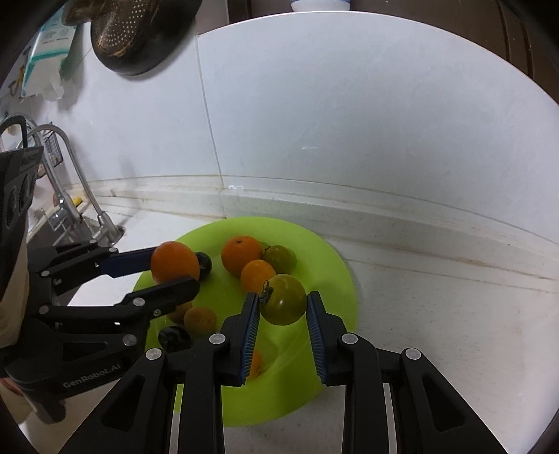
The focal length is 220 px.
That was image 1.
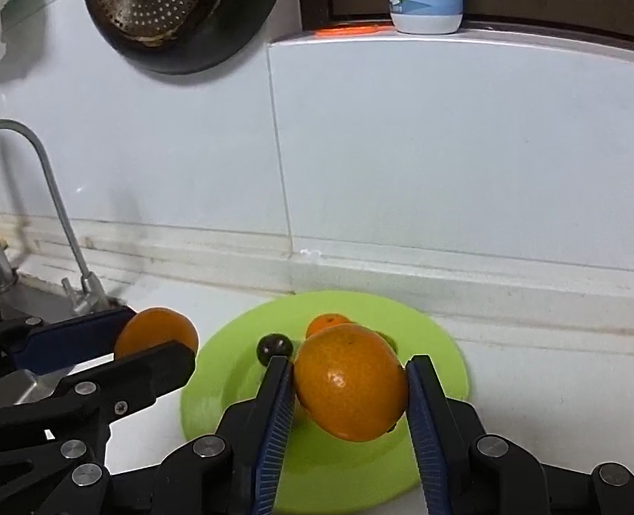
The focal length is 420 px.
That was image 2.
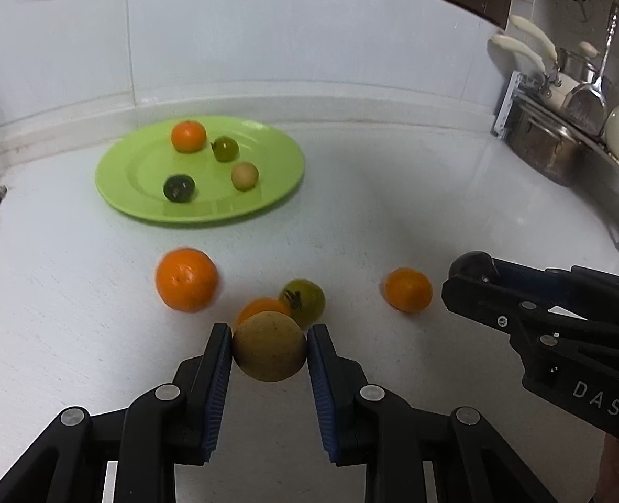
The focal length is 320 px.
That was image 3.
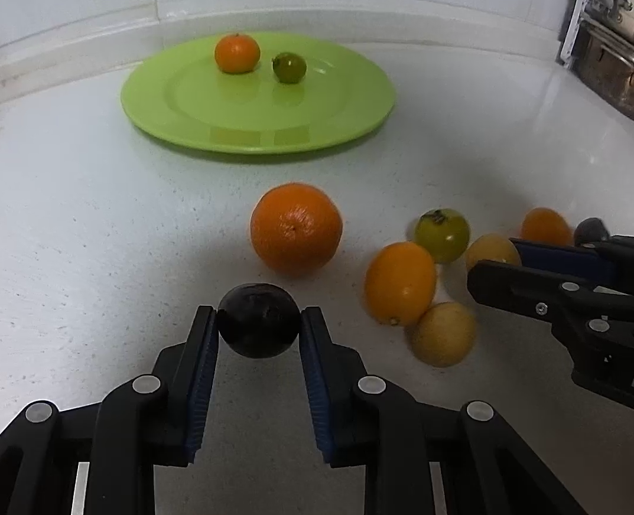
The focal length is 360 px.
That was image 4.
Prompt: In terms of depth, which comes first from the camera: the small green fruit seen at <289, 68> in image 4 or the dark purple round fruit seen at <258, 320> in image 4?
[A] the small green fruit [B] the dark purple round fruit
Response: B

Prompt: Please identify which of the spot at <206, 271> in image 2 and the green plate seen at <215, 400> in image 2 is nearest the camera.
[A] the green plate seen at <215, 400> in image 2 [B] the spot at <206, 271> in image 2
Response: A

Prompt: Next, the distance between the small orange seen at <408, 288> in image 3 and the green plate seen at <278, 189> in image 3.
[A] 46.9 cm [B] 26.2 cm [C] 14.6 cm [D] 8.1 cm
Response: C

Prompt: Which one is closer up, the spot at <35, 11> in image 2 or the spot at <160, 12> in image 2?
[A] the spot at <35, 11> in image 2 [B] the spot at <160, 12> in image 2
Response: B

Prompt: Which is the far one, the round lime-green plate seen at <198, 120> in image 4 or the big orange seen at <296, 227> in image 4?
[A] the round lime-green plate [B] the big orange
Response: A

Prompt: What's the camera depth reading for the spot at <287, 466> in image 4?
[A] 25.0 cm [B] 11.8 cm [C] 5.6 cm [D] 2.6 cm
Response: B

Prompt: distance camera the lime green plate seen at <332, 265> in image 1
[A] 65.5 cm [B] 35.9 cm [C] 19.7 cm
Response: C

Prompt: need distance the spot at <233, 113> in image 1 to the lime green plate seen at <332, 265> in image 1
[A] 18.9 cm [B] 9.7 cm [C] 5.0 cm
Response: A

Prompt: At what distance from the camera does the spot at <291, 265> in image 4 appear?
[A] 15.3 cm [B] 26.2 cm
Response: A

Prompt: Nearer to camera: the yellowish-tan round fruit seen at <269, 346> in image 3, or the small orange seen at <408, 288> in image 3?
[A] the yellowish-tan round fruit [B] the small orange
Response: A

